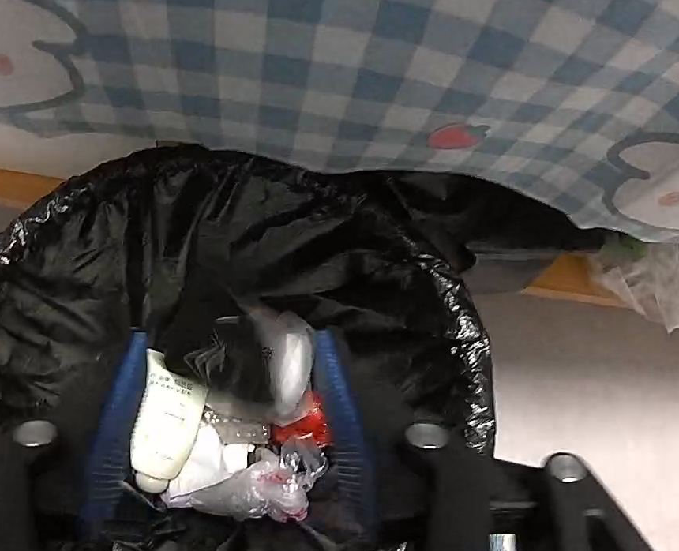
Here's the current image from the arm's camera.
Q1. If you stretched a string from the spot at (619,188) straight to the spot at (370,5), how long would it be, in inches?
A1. 6.0 in.

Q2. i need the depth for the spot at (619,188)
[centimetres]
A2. 19.9 cm.

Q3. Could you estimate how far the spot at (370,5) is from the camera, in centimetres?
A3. 11.6 cm.

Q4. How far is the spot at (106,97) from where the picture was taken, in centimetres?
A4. 16.4 cm.

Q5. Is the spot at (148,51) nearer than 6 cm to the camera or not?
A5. No.

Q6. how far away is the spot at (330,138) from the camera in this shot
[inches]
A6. 7.4 in.

